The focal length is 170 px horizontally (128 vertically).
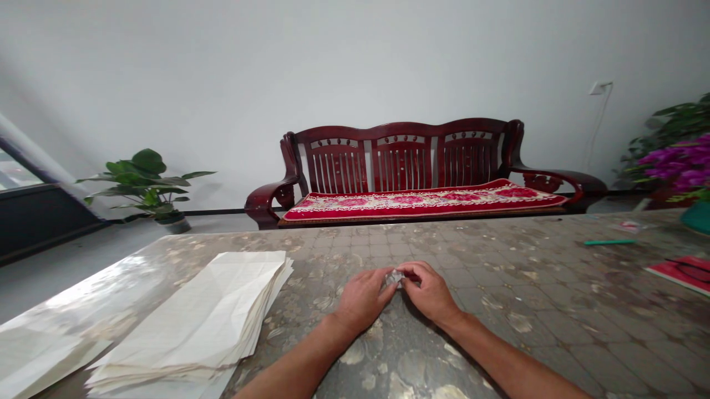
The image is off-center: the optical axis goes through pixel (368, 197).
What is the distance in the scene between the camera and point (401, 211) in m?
0.95

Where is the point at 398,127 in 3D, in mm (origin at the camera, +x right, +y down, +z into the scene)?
(217, -666, 1253)

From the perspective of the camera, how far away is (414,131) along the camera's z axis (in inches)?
49.99

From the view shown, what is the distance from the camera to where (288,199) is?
47.16 inches

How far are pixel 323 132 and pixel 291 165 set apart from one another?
1.293 feet

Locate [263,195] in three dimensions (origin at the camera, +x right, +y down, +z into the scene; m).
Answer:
(-0.541, -0.009, 0.897)

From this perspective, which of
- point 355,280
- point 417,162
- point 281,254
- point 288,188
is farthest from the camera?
point 417,162

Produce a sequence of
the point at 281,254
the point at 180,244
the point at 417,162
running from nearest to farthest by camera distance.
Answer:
the point at 281,254 < the point at 180,244 < the point at 417,162

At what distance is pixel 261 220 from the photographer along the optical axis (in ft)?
3.05

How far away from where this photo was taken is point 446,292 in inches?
11.62

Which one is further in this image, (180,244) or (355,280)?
(180,244)

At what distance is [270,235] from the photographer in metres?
0.61

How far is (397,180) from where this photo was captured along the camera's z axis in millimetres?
1396

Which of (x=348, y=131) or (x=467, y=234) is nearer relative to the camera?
(x=467, y=234)

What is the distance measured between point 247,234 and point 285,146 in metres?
0.92

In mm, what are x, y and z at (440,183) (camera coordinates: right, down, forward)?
(578, -141, 1398)

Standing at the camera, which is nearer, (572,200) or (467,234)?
(467,234)

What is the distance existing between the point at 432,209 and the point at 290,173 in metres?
1.06

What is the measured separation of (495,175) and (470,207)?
2.283 feet

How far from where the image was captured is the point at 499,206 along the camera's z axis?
95.8 cm

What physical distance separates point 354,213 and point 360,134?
2.583 ft

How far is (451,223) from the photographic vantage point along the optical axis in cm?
61.3

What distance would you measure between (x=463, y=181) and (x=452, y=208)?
0.60 meters
